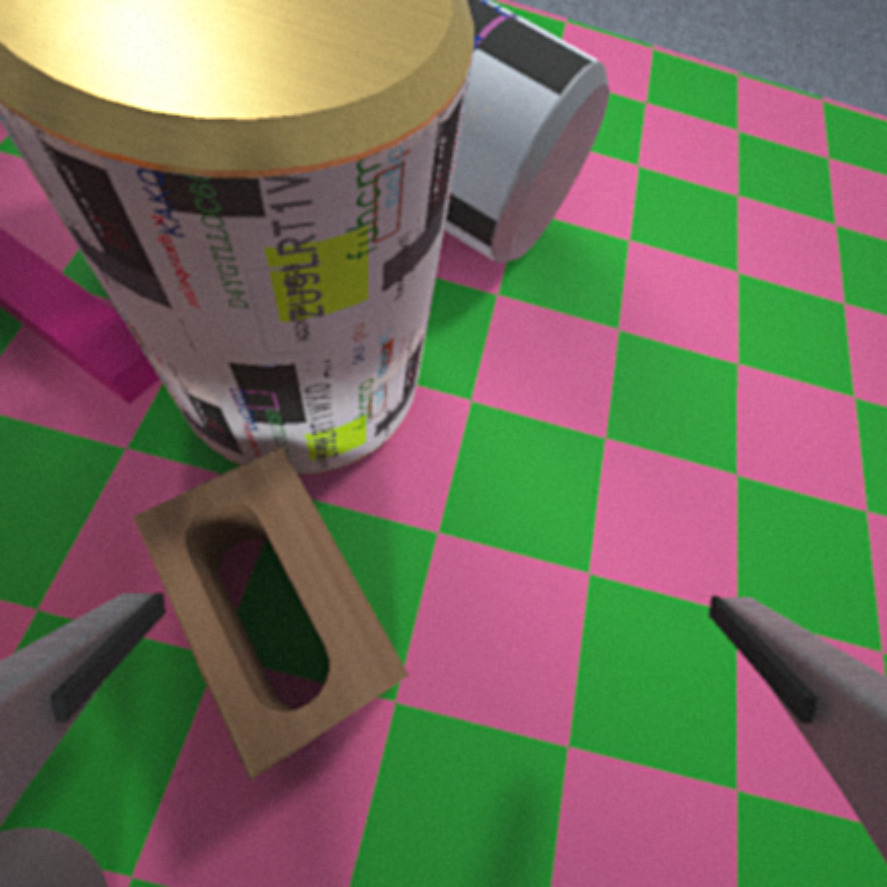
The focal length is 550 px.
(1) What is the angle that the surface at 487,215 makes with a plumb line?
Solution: Roughly 2 degrees
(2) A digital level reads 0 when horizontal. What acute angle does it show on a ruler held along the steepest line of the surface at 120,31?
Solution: Roughly 0 degrees
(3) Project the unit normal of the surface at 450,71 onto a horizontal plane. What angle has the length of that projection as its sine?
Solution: Roughly 46 degrees
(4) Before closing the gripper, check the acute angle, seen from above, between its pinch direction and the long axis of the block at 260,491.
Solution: Roughly 57 degrees
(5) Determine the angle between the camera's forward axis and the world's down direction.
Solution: Roughly 26 degrees
